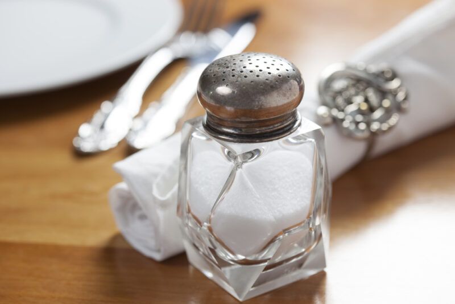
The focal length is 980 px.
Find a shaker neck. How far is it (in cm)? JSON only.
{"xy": [252, 128], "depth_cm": 31.3}
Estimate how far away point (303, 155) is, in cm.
33.1
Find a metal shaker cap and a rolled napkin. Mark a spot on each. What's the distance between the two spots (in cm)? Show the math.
Metal shaker cap: pixel (251, 97), depth ≈ 30.6 cm
Rolled napkin: pixel (149, 200), depth ≈ 35.3 cm
Gap across the image ≈ 5.0 cm
Depth gap = 35.3 − 30.6 = 4.7 cm
Total distance = √(gap across the image² + depth gap²) = √(5.0² + 4.7²) = 6.9 cm
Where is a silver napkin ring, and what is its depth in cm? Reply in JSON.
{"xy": [361, 99], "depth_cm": 39.8}
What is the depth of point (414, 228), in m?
0.36
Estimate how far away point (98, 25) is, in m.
0.55
